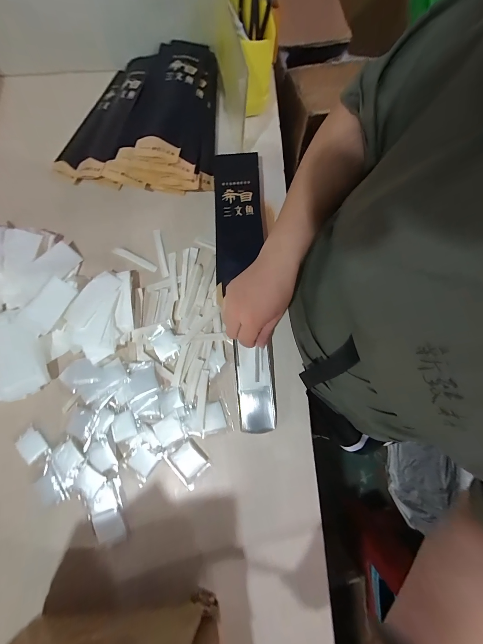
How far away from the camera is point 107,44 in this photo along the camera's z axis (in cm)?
54.4

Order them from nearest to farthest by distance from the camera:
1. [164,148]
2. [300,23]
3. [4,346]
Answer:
[4,346] < [164,148] < [300,23]

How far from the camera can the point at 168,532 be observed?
36.9cm

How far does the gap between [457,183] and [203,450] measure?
1.351ft

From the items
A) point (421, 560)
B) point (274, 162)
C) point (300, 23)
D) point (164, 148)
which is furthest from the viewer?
point (300, 23)

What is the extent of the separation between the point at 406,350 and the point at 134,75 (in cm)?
65.2

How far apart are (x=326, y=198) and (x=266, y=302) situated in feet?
0.48

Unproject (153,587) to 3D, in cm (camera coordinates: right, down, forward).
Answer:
(-11.7, 34.9, 34.0)

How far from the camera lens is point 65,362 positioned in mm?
414

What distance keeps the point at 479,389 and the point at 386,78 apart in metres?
0.29

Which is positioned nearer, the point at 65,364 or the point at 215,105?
the point at 65,364

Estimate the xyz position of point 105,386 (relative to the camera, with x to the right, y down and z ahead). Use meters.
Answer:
(-0.213, 0.101, 0.404)

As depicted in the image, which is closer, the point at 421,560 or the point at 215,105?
the point at 421,560

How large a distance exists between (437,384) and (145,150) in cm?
49.8

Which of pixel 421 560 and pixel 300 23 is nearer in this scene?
pixel 421 560

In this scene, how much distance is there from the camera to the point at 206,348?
0.41 m

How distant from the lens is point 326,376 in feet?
1.14

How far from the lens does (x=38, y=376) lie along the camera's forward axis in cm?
40.2

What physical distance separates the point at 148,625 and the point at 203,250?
503 millimetres

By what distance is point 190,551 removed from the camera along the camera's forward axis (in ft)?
1.19

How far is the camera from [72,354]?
41.6cm

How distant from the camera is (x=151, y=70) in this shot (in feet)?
1.59

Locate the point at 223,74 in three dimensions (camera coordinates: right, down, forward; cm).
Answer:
(-3.4, -44.7, 47.0)
